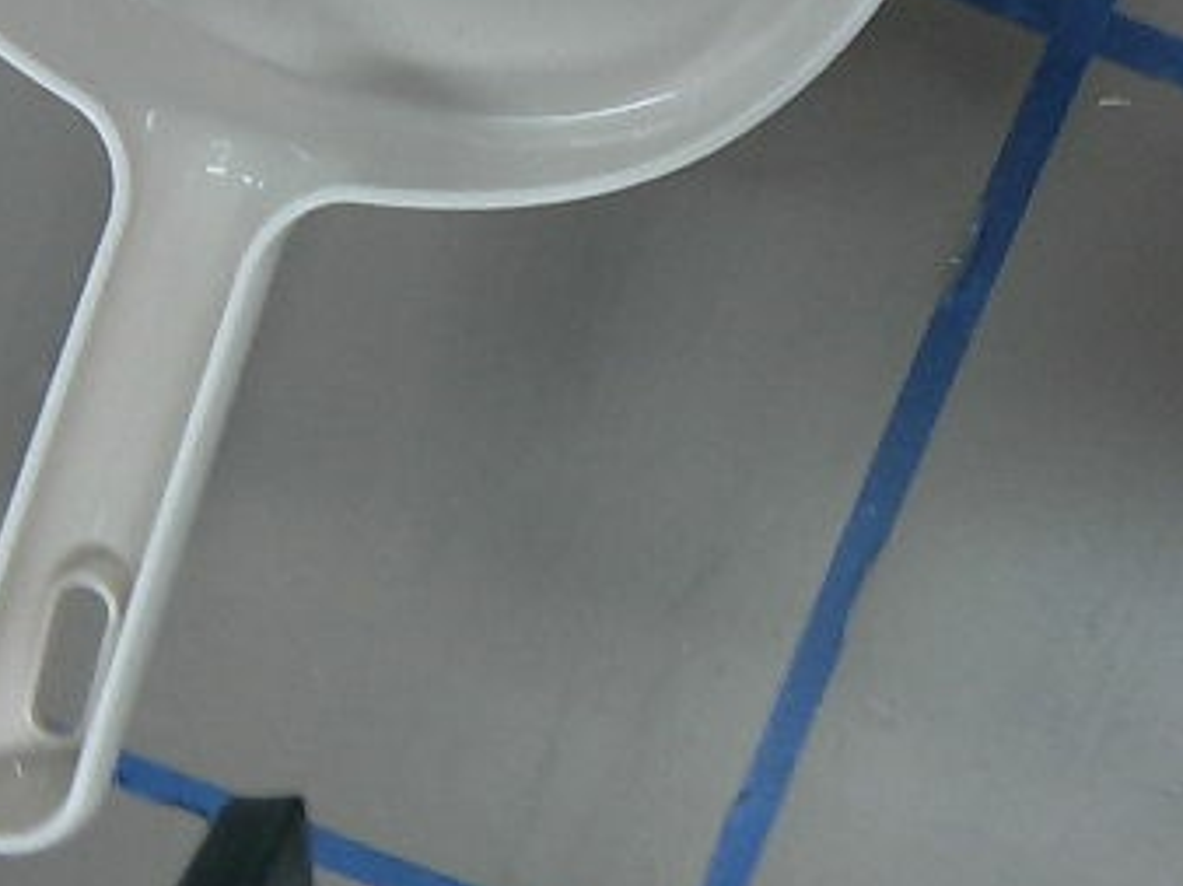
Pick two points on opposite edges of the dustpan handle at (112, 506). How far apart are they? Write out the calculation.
True size ≈ 13.2 cm
Endpoints: (10, 853), (221, 137)
Size in pixels = √((221 - 10)² + (853 - 137)²) = 746 px
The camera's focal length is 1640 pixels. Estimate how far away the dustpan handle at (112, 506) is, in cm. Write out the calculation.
Depth = focal length · true size / size in pixels = 1640 · 13.2 / 746 = 29.0 cm
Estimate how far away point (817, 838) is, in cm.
38.0
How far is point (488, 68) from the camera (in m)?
0.346
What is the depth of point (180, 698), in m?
0.387
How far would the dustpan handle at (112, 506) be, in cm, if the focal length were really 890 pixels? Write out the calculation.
Depth = focal length · true size / size in pixels = 890 · 13.2 / 746 = 15.7 cm
